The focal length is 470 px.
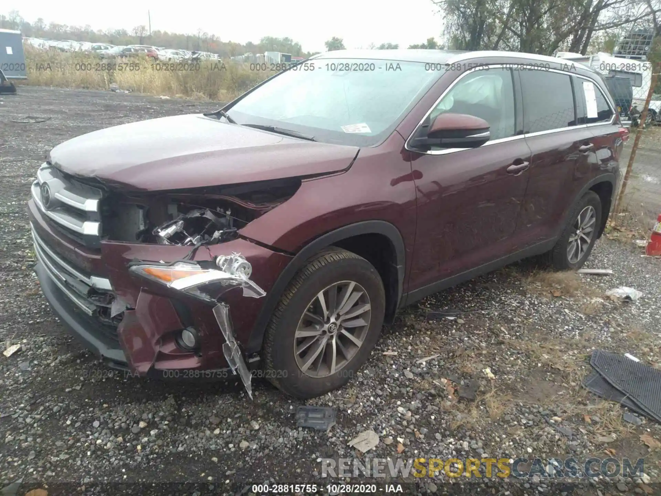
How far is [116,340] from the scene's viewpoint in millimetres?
2223

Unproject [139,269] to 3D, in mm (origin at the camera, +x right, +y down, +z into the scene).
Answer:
(-811, 90, 1981)

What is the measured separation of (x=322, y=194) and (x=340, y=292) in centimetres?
57

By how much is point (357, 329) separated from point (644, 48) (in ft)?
82.5

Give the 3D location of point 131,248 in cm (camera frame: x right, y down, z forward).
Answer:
(-88, 0, 206)

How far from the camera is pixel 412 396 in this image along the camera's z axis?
2756 mm

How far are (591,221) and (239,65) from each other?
22182 millimetres

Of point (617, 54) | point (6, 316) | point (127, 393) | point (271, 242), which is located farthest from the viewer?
point (617, 54)

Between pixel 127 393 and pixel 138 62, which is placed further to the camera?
pixel 138 62

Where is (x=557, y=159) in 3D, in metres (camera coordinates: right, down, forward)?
(1.84, -0.71, 3.79)

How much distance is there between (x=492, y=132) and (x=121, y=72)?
2150cm

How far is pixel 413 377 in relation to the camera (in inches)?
115

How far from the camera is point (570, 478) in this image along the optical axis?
91.2 inches

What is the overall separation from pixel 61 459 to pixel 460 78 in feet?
10.1

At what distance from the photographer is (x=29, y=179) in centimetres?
629

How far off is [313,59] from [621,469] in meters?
3.50

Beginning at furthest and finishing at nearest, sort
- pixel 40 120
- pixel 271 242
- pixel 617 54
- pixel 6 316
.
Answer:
pixel 617 54 → pixel 40 120 → pixel 6 316 → pixel 271 242

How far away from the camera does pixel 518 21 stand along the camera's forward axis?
639 inches

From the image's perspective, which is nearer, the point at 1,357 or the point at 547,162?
the point at 1,357

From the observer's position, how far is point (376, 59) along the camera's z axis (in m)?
3.44

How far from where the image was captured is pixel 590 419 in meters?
2.71

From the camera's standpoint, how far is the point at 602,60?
18.0 meters

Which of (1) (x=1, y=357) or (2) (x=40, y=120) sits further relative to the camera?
(2) (x=40, y=120)
